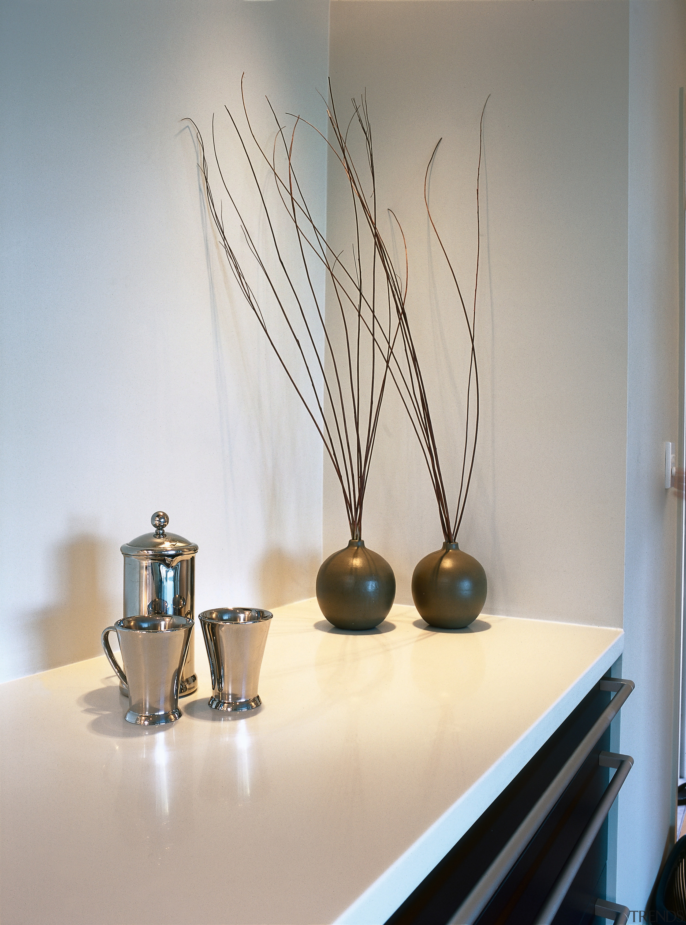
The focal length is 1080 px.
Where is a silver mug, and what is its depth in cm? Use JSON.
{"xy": [151, 664], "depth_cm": 112.3}
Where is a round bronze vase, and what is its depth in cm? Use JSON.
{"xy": [355, 587], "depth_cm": 155.4}
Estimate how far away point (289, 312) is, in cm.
176.3
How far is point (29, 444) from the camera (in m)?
1.274
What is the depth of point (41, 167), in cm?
128.3
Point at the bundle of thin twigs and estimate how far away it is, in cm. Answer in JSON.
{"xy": [304, 304], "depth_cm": 180.8}
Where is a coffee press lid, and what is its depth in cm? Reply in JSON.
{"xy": [159, 541], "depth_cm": 123.6}
